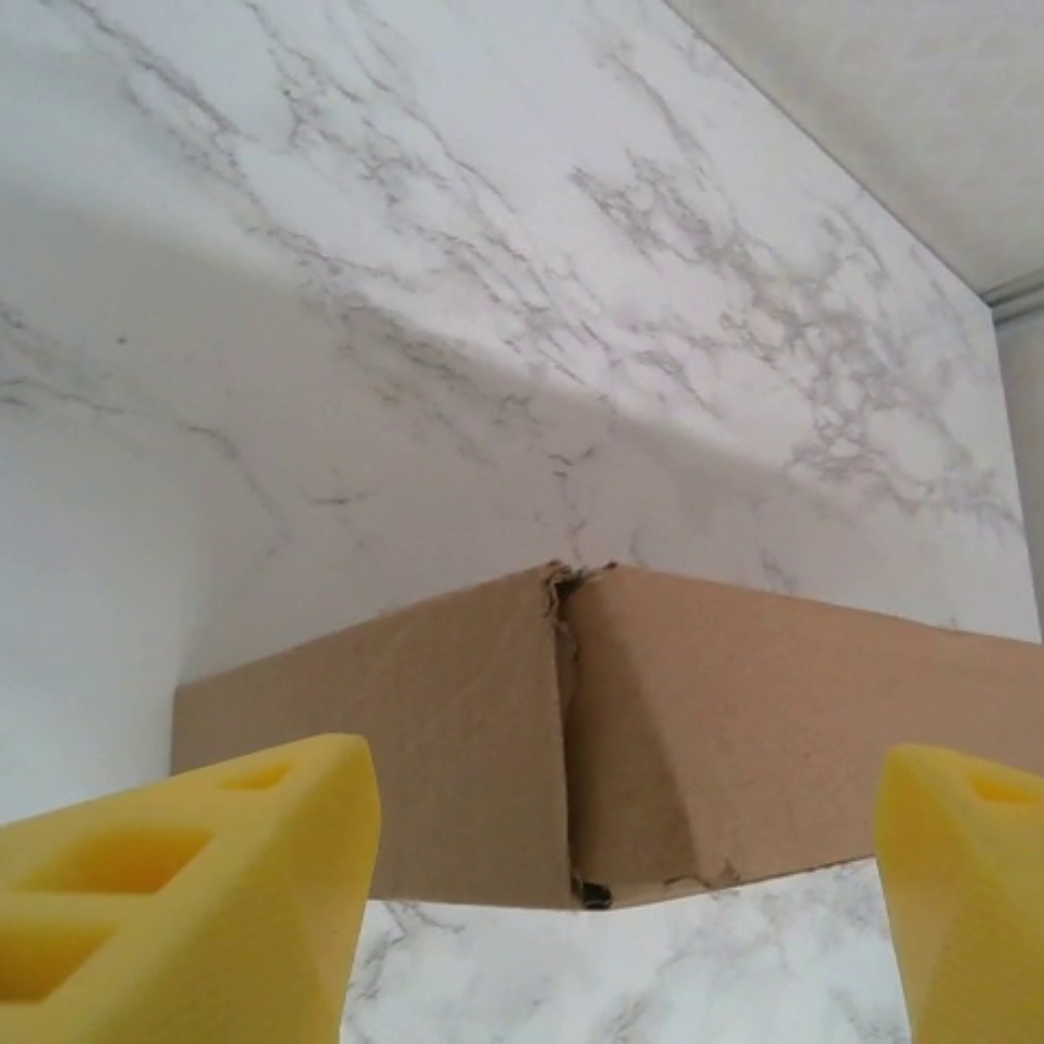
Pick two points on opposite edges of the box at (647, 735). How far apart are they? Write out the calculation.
Actual size ≈ 5.2 cm
Edges: (615, 569), (678, 896)
Apparent size = √((678 − 615)² + (896 − 569)²) = 333 px
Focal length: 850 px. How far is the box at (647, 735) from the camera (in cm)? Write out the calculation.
Distance from the camera = focal length × actual size ÷ apparent size = 850 × 5.2 ÷ 333 = 13.3 cm
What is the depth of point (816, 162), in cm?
61.3
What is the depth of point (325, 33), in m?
0.32
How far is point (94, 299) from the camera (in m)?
0.24
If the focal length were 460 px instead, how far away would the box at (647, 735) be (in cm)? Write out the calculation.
Distance from the camera = focal length × actual size ÷ apparent size = 460 × 5.2 ÷ 333 = 7.2 cm
